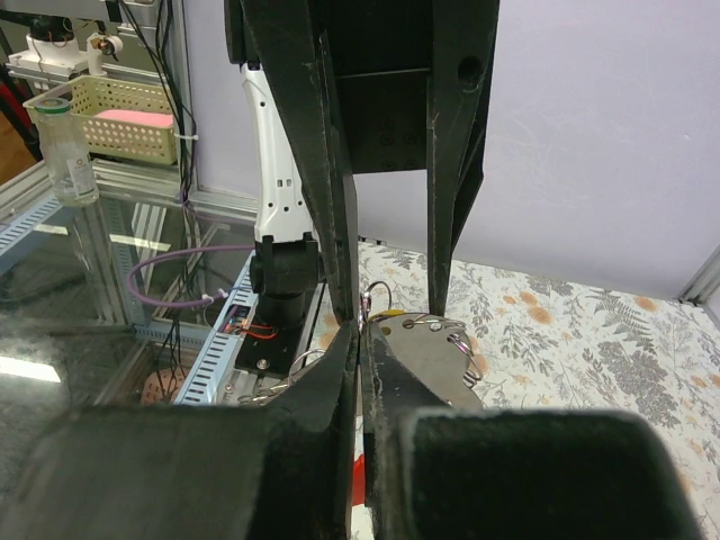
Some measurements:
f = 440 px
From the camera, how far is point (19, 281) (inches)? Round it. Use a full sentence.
Along the camera's viewing axis, point (19, 281) is 24 inches out.
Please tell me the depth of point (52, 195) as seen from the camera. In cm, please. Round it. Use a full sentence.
Along the camera's viewing axis, point (52, 195) is 76 centimetres out.
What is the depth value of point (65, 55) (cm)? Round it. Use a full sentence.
From the lens, point (65, 55) is about 114 centimetres away.
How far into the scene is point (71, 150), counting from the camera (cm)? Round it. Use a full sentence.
Point (71, 150) is at a depth of 69 centimetres.
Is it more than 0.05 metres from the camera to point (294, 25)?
yes
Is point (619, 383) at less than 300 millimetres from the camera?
no
